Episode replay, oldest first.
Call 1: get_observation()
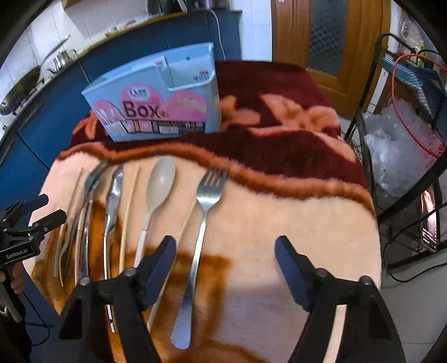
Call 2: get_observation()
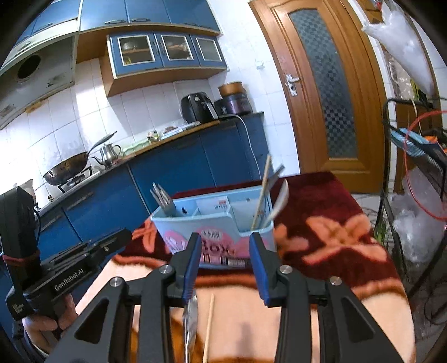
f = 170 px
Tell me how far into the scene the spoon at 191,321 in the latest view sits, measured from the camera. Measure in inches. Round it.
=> About 7 inches
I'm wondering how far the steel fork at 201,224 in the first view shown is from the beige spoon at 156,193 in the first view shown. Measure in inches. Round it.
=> About 2 inches
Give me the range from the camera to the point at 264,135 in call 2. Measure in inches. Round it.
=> About 59 inches
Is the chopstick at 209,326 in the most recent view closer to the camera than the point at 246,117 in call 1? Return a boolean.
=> True
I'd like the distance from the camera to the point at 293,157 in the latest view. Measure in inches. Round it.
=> About 57 inches
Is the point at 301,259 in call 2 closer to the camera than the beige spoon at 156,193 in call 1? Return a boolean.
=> False
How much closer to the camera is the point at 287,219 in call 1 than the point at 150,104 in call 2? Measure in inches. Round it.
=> 41 inches
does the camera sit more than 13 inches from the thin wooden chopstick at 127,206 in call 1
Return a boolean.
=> False
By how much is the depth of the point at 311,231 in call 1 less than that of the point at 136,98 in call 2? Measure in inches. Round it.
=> 37 inches
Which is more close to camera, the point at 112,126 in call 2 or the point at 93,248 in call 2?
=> The point at 93,248 in call 2
